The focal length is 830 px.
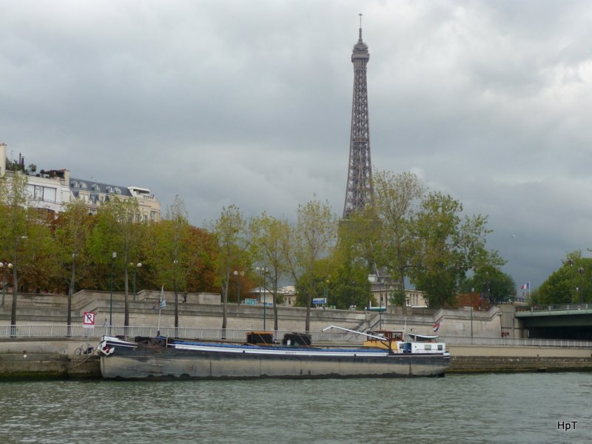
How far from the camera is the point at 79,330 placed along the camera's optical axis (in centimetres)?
5759

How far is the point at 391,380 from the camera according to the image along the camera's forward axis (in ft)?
198

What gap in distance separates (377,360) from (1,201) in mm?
32139

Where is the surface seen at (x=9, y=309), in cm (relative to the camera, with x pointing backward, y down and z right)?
(-6122, 650, -2121)

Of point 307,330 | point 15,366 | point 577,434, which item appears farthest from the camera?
point 307,330

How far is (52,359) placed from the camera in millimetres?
52844

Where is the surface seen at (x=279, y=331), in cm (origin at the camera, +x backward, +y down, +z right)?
(-6925, 922, -140)

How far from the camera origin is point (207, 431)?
34219mm

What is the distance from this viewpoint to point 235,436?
33.2m

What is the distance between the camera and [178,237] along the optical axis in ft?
241

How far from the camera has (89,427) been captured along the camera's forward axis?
34219 mm

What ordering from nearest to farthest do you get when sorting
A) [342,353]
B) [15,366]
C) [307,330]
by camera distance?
1. [15,366]
2. [342,353]
3. [307,330]

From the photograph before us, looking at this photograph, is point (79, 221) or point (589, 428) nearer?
point (589, 428)

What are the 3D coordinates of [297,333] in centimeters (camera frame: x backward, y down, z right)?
(-6228, 840, 14)

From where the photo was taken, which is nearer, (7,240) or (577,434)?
(577,434)

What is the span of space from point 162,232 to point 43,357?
78.6 feet

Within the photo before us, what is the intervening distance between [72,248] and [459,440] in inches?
1735

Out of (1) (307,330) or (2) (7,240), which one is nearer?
(2) (7,240)

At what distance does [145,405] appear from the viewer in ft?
134

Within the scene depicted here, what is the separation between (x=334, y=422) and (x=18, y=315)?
107 ft

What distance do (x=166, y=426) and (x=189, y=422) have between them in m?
1.49

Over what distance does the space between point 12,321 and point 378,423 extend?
30985mm

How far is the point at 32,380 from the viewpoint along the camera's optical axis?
51625mm
